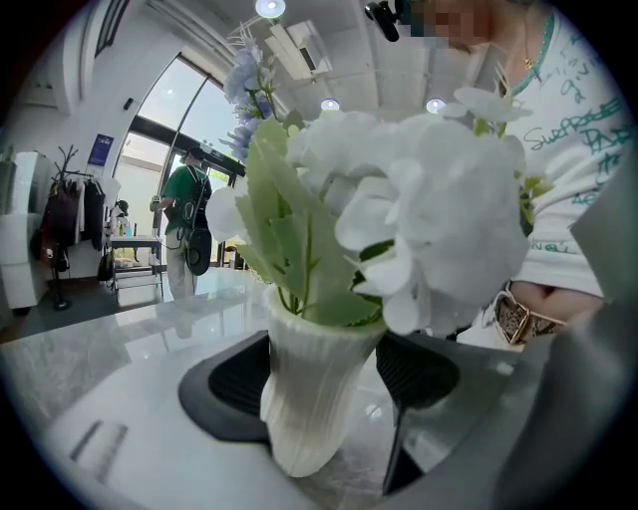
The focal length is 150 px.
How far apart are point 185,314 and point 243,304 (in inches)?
8.07

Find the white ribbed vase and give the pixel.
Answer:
(310,422)

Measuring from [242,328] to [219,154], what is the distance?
3.985 metres

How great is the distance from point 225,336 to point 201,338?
6.1cm

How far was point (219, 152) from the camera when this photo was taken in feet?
8.642

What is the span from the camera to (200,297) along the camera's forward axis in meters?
0.480

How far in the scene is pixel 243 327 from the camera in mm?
384

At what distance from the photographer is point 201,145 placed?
2211mm

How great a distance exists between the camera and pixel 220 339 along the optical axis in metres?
0.309

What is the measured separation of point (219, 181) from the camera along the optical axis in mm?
2913

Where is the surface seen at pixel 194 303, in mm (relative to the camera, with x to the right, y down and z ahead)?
(-441, 160, 426)

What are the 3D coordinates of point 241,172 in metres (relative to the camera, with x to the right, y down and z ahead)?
(-2.036, -2.183, 3.314)

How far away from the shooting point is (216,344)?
0.287m

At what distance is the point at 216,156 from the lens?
260.1 centimetres
